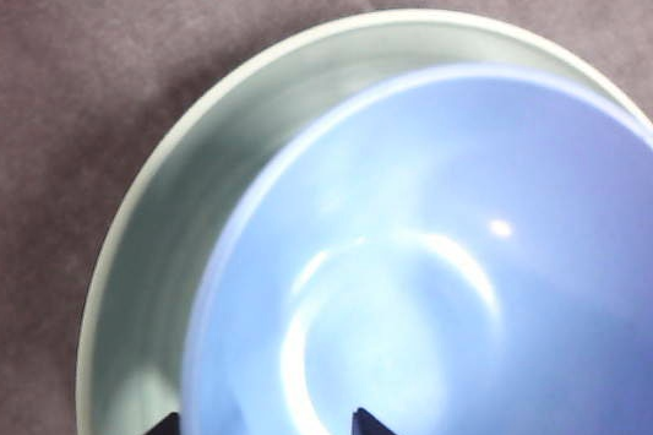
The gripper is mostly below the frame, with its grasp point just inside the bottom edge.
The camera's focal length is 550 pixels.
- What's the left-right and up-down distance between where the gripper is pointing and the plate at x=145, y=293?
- Left by 3.3 centimetres / up by 2.1 centimetres.
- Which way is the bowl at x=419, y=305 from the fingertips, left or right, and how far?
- Right by 4.4 centimetres.
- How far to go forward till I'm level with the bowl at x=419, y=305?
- About 5.0 centimetres.
